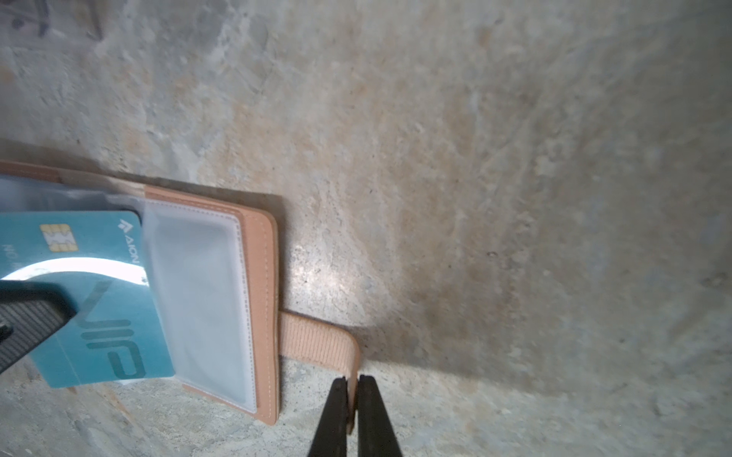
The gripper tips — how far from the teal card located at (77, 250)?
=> 13.0 cm
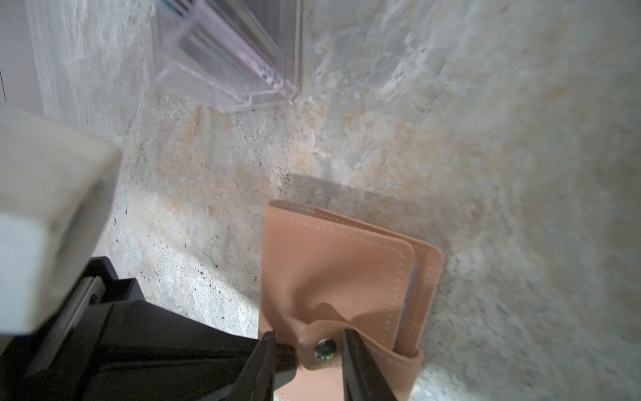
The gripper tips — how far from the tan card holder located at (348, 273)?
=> 3.4 cm
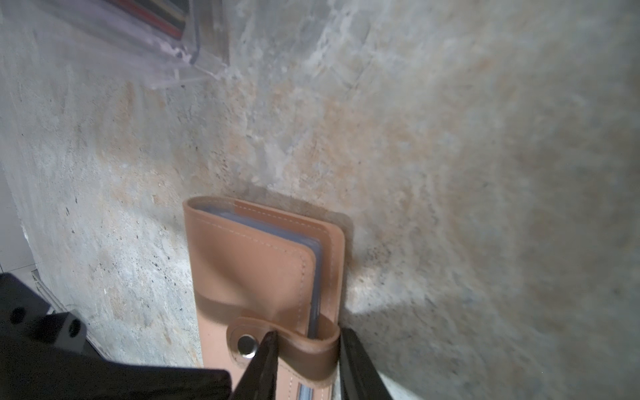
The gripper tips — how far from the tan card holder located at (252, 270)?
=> 4.0 cm
